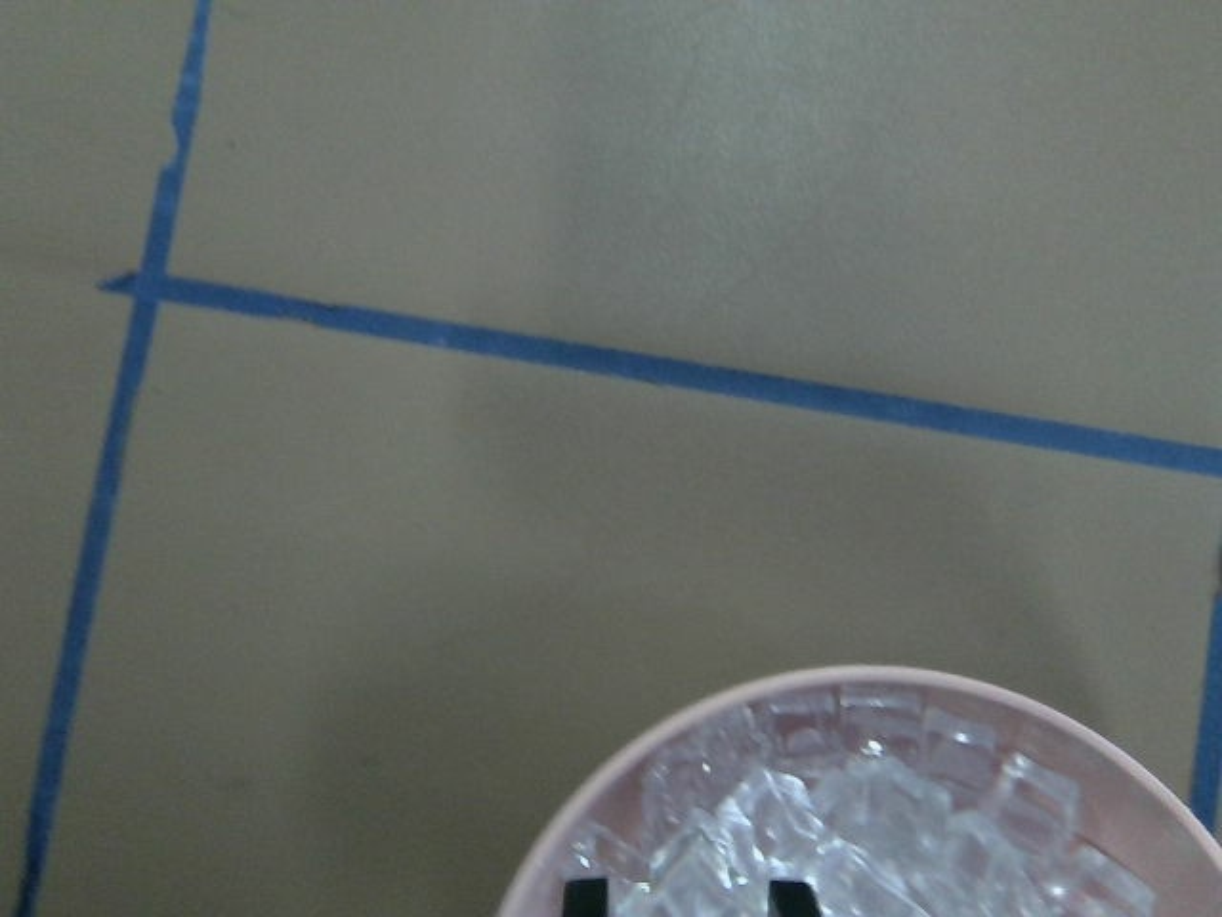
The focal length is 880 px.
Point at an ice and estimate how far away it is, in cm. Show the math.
Pixel: (961, 746)
Opposite edges: (921, 755), (997, 761)
Size in the image = √((997 − 921)² + (761 − 755)²) = 76 px
True size ≈ 2.2 cm
Distance = focal length × true size ÷ size in the image = 880 × 2.2 ÷ 76 = 25.5 cm
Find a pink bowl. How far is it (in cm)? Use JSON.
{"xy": [1135, 820], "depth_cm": 24.0}
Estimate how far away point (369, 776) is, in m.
0.320
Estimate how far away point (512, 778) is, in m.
0.317
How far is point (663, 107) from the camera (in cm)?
33.2
